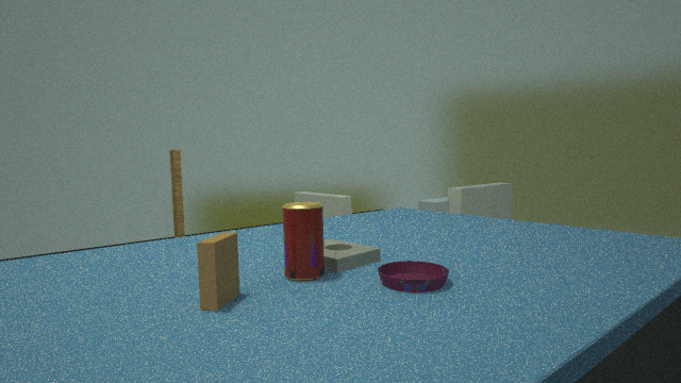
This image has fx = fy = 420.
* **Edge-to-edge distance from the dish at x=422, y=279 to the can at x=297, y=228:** 0.091 meters
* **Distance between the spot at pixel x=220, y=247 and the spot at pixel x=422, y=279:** 0.313 meters
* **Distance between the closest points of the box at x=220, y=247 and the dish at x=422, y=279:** 0.209 meters
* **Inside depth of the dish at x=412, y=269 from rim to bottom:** 0.018 meters
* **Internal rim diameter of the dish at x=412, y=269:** 0.105 meters
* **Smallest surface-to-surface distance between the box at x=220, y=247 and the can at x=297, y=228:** 0.087 meters
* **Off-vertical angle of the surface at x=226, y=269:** 0°
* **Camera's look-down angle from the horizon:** 5°
